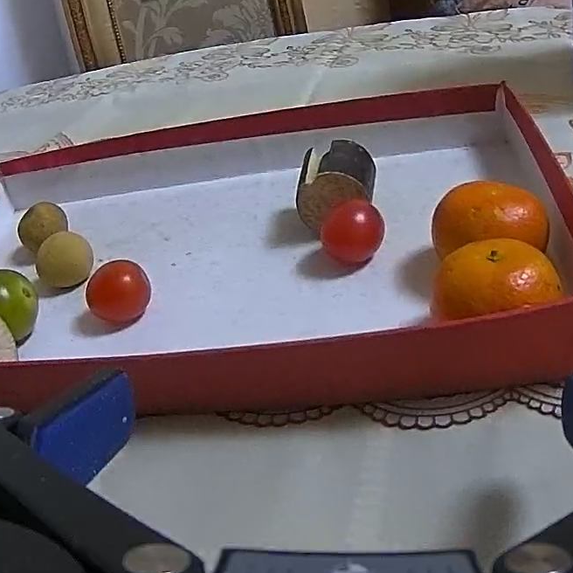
the red cherry tomato at <354, 231> width across - 1 inch
viewer distance to the red-rimmed white tray at <257, 322> - 10 inches
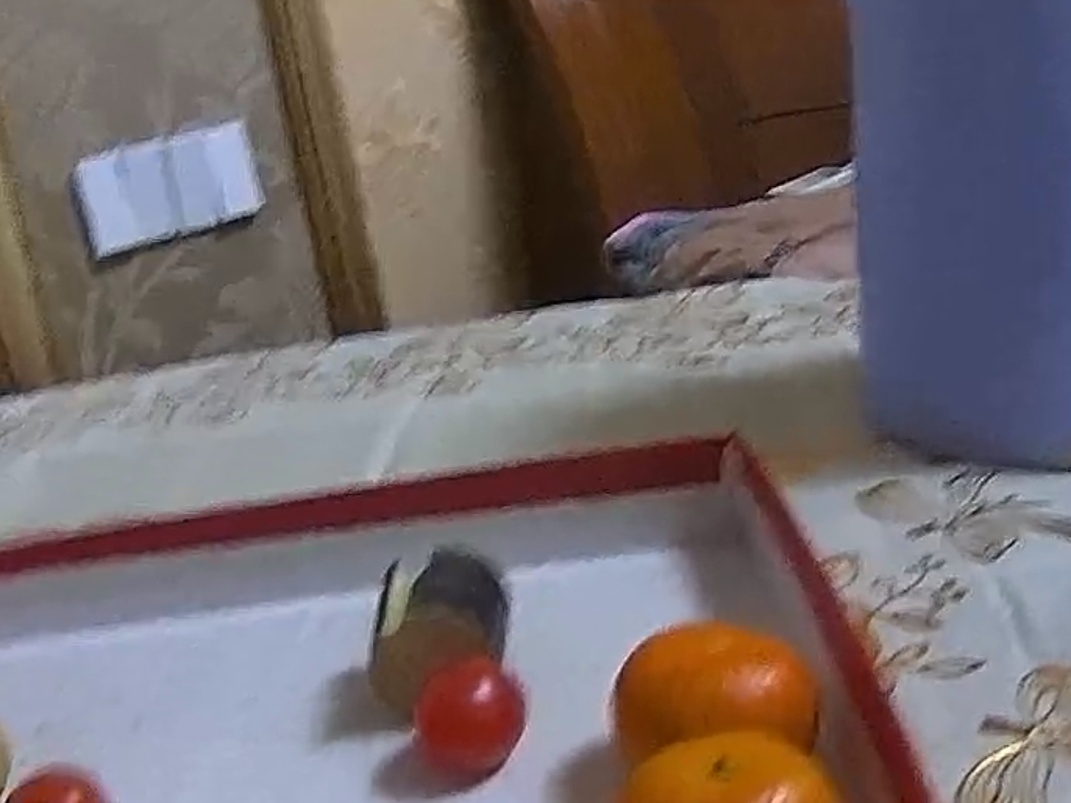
viewer distance to the red cherry tomato at <467, 720> - 10 inches
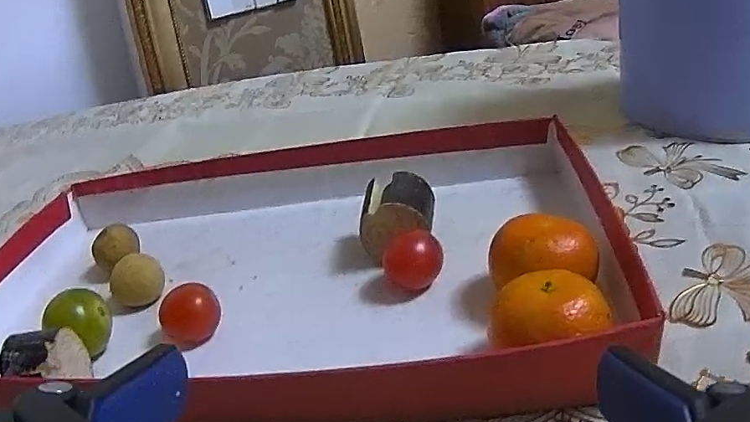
viewer distance to the red-rimmed white tray at <318, 342> - 10 inches
